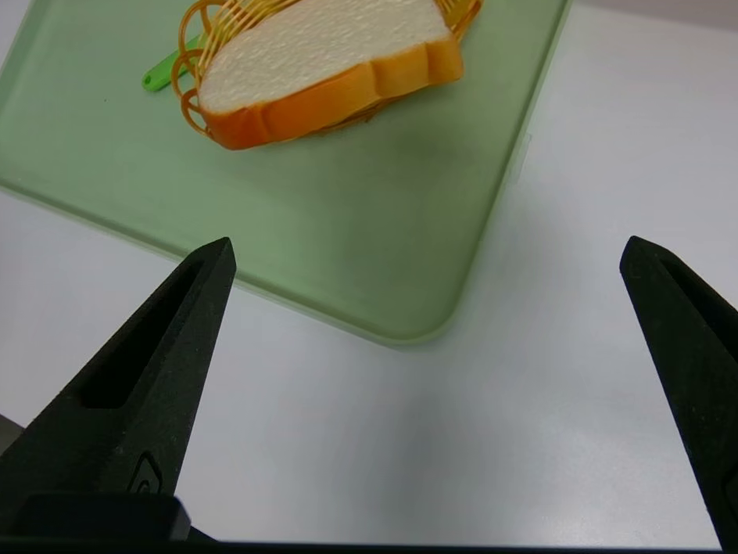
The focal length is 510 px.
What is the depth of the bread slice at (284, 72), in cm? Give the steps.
True size ≈ 12.5 cm
Opposite edges: (199, 104), (441, 15)
Size in pixels = √((441 - 199)² + (104 - 15)²) = 258 px
Distance = focal length × true size / size in pixels = 510 × 12.5 / 258 = 24.7 cm
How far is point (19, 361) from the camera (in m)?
0.345
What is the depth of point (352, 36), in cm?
24.0
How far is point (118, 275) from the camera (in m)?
0.338
